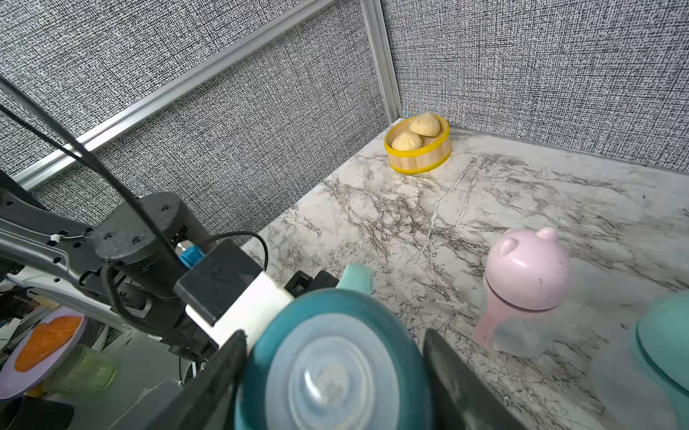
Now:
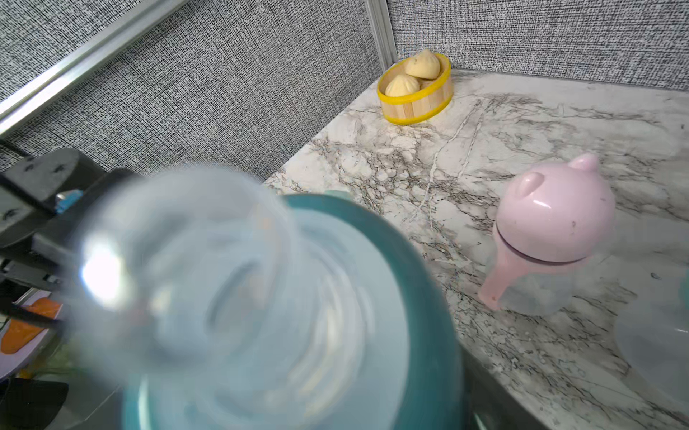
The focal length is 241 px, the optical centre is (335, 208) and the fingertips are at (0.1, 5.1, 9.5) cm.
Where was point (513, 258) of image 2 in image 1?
[499, 305]
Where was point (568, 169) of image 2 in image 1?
[536, 237]
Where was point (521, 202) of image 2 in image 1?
[502, 260]
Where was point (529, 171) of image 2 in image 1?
[508, 235]
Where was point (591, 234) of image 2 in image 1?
[555, 289]
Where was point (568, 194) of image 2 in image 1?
[535, 257]
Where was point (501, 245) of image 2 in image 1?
[489, 293]
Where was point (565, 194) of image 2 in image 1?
[533, 256]
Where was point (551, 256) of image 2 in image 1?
[529, 305]
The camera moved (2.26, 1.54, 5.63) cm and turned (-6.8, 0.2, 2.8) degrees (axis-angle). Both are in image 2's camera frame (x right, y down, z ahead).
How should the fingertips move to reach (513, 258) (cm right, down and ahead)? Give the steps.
Match in image 1: (499, 305)
Lens distortion: small, but non-square pixels can throw off triangulation
Depth ≈ 20.4 cm
Right of the camera ≈ 15.1 cm
Down from the camera ≈ 4.0 cm
Offset = (right, down, depth) - fingertips = (15.1, 4.0, 20.4) - (0.1, 5.1, 9.5) = (15.0, -1.1, 10.9) cm
Is that point where the fingertips would close? no
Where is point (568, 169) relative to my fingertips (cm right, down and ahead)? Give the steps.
Match in image 1: (536, 237)
Lens distortion: small
Corrected for the turn = (536, 237) rotated by (6.8, -0.2, -2.8) degrees = (534, 198)
Disparity in x = 534 - 568 = -34 px
Pixels from centre = 534 - 335 = 199 px
Depth = (focal length × move right - pixels from centre × move ahead) / disparity = (241 × 2.26 - 199 × 5.63) / (-34) = (544.66 - 1120.37) / (-34) = -575.71 / (-34) = 16.9 cm
Right of the camera = (x - centre x) × depth / focal length = (568 - 335) × 16.9 / 241 = 16.3 cm
Down from the camera = (y - centre y) × depth / focal length = (169 - 208) × 16.9 / 241 = -2.7 cm
Offset = (right, down, depth) - fingertips = (16.3, -2.7, 16.9) - (0.1, 5.1, 9.5) = (16.2, -7.8, 7.4) cm
Is that point where the fingertips would close? no
